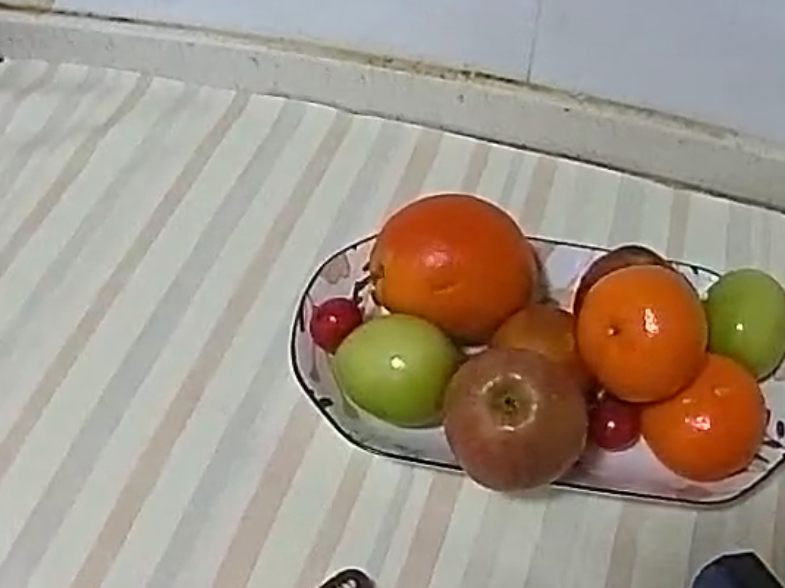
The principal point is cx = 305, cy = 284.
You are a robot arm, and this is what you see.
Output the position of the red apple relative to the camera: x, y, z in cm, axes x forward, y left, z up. [36.9, -8.2, -5.1]
